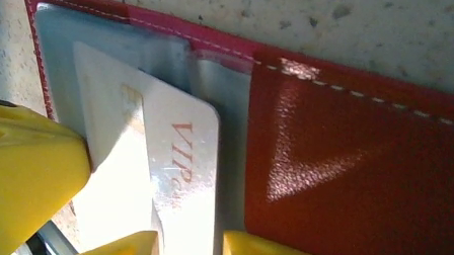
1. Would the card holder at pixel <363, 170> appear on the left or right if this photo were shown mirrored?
left
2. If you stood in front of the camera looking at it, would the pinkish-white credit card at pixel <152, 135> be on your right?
yes
